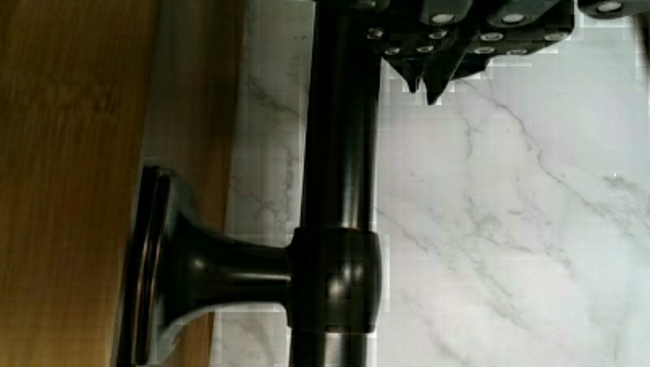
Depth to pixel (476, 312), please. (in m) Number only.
0.217
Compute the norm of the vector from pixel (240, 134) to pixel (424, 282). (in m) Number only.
0.103
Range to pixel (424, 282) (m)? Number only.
0.218
